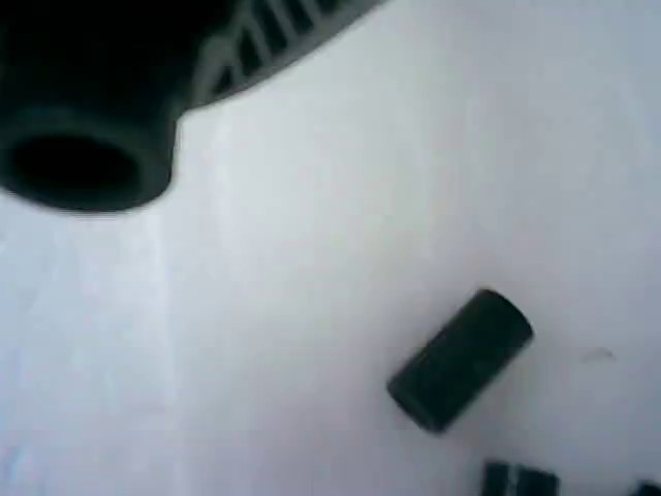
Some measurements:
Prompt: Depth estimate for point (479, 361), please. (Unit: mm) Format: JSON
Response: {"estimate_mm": 243}

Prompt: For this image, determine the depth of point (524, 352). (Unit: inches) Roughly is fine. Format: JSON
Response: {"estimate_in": 10}

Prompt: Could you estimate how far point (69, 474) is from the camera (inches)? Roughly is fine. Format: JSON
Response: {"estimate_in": 11}

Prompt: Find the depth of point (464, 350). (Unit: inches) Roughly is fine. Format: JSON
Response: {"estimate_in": 10}

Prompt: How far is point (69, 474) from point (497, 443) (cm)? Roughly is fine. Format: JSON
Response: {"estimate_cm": 25}

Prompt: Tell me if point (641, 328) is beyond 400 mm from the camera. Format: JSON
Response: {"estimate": false}

